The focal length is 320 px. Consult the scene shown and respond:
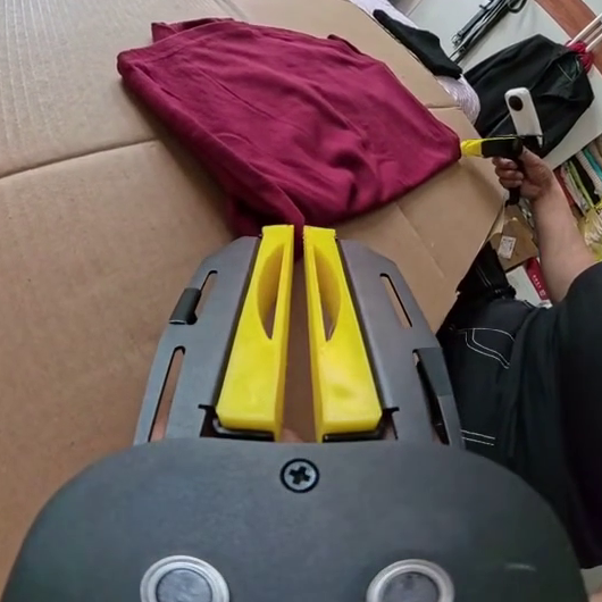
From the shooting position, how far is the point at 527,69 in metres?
1.771

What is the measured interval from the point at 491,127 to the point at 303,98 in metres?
2.617

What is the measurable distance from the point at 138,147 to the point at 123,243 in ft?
0.365

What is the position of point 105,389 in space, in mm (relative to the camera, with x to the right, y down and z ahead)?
(-136, 68, 201)

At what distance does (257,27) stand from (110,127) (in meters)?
0.384

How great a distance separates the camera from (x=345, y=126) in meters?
0.445

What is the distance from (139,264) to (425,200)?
477 millimetres

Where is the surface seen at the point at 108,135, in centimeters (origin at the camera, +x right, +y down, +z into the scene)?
(-19.5, -15.6, 25.4)

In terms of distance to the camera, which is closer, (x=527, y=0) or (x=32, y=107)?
(x=32, y=107)

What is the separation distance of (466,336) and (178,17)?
0.760 m

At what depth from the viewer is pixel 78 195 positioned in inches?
8.88

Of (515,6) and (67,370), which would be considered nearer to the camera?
(67,370)

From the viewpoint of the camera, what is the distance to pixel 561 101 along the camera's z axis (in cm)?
171.2

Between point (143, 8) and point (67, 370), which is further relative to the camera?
point (143, 8)

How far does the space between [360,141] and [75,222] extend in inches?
16.23

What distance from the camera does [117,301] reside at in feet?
0.736

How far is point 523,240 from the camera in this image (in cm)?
242.5

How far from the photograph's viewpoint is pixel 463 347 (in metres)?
0.530

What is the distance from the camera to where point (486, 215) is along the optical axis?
2.225ft

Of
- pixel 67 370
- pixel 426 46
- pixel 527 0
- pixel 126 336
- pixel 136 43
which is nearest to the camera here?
pixel 67 370

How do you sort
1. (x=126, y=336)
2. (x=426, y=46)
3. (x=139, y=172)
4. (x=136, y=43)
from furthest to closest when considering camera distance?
(x=426, y=46), (x=136, y=43), (x=139, y=172), (x=126, y=336)

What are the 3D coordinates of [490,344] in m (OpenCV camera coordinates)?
(0.327, 0.089, 0.510)

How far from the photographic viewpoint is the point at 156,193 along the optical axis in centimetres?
26.8
